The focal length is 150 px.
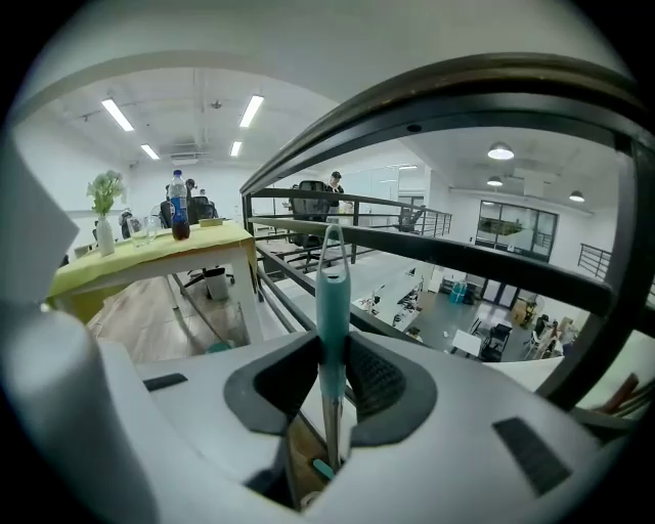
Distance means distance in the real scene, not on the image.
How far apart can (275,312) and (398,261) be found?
7.500ft

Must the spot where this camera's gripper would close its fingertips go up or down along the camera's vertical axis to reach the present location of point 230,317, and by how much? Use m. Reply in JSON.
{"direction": "down", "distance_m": 0.453}

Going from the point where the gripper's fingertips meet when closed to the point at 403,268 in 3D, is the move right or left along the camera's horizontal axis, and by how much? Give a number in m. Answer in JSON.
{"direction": "right", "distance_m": 1.292}

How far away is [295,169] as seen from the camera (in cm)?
40.4

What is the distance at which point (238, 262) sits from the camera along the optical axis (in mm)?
428

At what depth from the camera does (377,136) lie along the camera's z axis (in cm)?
19.6

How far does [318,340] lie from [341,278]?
0.045m

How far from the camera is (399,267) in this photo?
2.508 metres

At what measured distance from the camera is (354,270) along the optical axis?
6.442 ft

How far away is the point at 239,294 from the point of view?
0.460 m

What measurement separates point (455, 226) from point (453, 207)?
0.693m

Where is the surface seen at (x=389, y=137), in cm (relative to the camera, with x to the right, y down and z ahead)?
(8.8, -18.3, 19.4)

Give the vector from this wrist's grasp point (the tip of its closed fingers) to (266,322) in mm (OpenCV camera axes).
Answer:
(-442, 398, 857)

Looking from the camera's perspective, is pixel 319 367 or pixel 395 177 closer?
pixel 319 367

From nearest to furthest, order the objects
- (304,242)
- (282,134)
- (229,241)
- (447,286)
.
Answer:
(229,241)
(304,242)
(282,134)
(447,286)

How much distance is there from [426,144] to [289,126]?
345.9cm

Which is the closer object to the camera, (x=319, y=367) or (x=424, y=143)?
(x=319, y=367)

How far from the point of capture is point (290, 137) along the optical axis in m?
3.944

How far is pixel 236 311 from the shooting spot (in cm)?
119.3

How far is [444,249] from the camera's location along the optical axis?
6.29 inches

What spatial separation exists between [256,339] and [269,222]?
0.485 meters

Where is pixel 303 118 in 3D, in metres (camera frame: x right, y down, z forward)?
(-0.717, -3.471, 3.049)

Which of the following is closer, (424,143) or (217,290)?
(217,290)

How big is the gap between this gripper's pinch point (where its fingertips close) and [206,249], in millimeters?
414

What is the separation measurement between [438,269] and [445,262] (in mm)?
6396

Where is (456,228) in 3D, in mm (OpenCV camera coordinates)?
(4419, -1008, 4557)

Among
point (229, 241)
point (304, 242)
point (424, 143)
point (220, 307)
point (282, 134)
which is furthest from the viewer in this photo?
point (282, 134)
